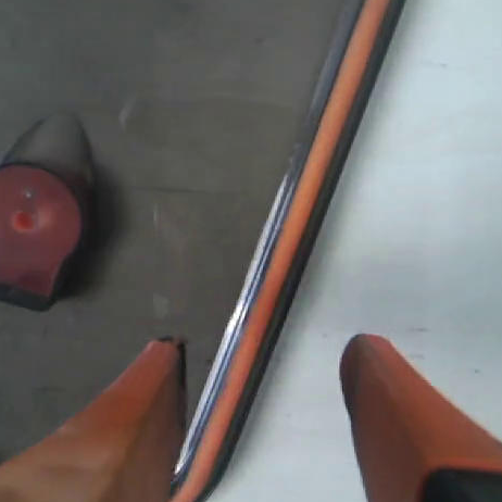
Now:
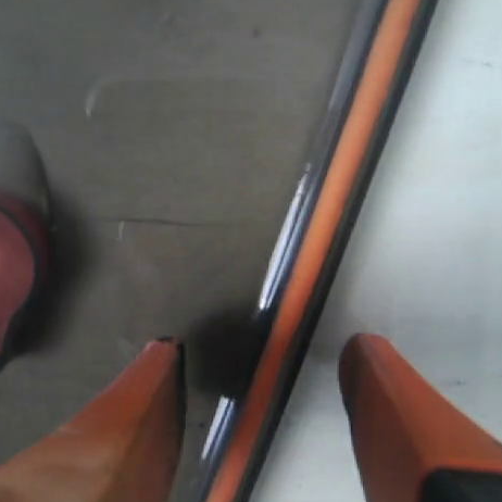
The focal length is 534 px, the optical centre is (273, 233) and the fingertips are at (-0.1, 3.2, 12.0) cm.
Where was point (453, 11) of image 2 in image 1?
[415, 21]
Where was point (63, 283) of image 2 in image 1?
[103, 238]
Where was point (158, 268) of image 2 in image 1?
[178, 228]
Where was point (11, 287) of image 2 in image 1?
[62, 239]
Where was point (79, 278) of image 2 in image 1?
[116, 235]
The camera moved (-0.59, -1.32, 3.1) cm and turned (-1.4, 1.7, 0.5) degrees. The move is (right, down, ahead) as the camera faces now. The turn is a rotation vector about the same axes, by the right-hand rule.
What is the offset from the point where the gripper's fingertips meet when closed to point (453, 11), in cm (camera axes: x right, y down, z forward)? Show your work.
Same point in image 1: (415, 21)
Lens distortion: small
With the camera's turn undone = (415, 21) rotated by (1.4, -1.7, -0.5) degrees = (398, 6)
Shift in x = 398 - 453 = -55 px
Pixels from centre = 398 - 273 = 125 px
Depth = (focal length * move right - pixels from centre * move ahead) / shift = (534 * (-0.59) - 125 * 3.1) / (-55) = (-315.06 - 387.5) / (-55) = -702.56 / (-55) = 12.8 cm
Right of the camera = (x - centre x) * depth / focal length = (453 - 273) * 12.8 / 534 = 4.3 cm
Down from the camera = (y - centre y) * depth / focal length = (11 - 233) * 12.8 / 534 = -5.3 cm
Offset = (right, down, depth) - fingertips = (4.3, -5.3, 12.8) - (-0.1, 3.2, 12.0) = (4.4, -8.5, 0.8) cm
Between the fingers? no
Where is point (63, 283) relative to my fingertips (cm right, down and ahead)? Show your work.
Same point in image 1: (103, 238)
Lens distortion: small
With the camera's turn undone = (103, 238) rotated by (1.4, -1.7, -0.5) degrees = (85, 227)
Shift in y = 227 - 283 = -56 px
Pixels from centre = 227 - 233 = -6 px
Depth = (focal length * move down - pixels from centre * move ahead) / shift = (534 * (-1.32) - (-6) * 3.1) / (-56) = (-704.88 - (-18.6)) / (-56) = -686.28 / (-56) = 12.3 cm
Right of the camera = (x - centre x) * depth / focal length = (63 - 273) * 12.3 / 534 = -4.8 cm
Down from the camera = (y - centre y) * depth / focal length = (283 - 233) * 12.3 / 534 = 1.2 cm
Offset = (right, down, depth) - fingertips = (-4.8, 1.2, 12.3) - (-0.1, 3.2, 12.0) = (-4.7, -2.0, 0.3) cm
Between the fingers? maybe
